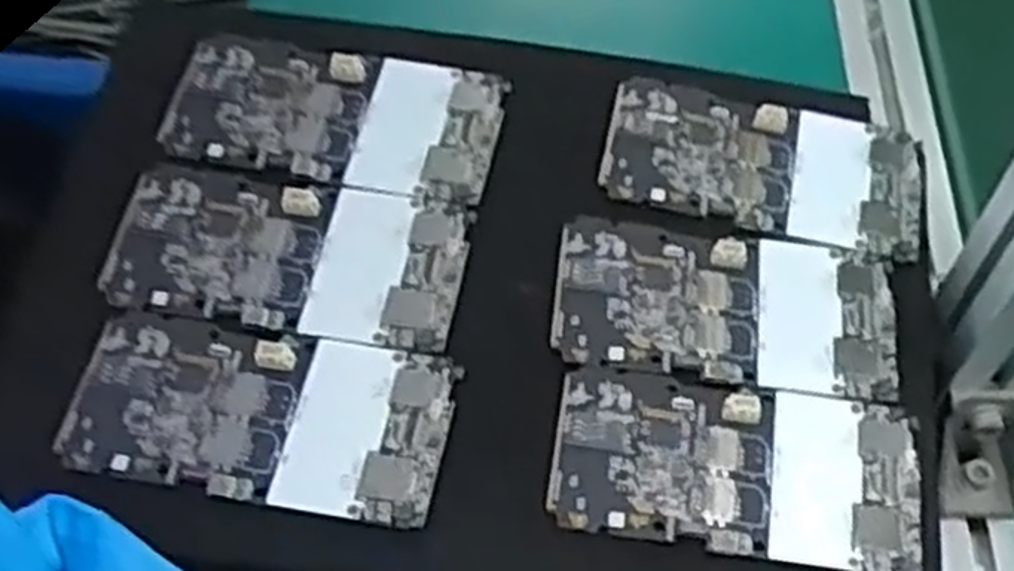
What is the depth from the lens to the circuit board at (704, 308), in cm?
43.1
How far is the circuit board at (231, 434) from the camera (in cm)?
39.7
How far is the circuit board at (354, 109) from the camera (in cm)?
45.4
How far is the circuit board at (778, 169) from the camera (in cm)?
46.2
